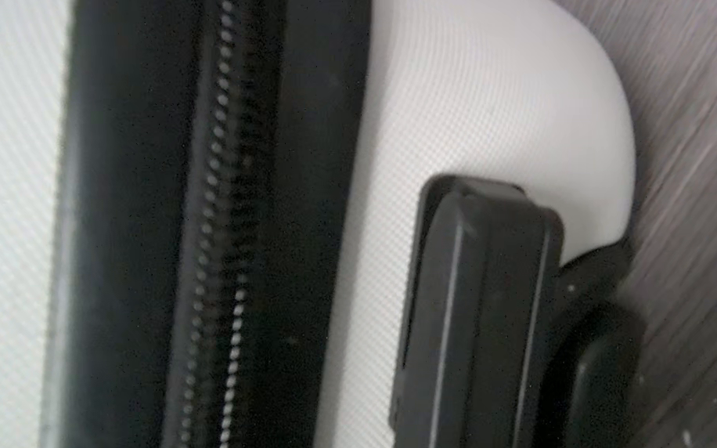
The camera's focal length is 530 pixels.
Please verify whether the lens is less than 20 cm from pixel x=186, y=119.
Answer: Yes
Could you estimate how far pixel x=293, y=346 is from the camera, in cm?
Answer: 7.8
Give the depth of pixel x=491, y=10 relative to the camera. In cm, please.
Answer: 9.4
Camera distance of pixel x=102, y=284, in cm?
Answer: 6.7
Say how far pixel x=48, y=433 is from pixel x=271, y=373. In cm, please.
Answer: 2.5
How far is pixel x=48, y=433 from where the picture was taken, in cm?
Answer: 6.8
